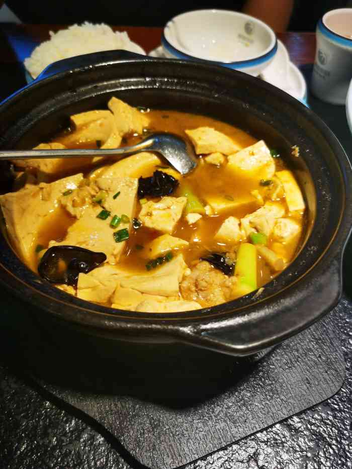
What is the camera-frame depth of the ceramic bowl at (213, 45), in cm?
40.0
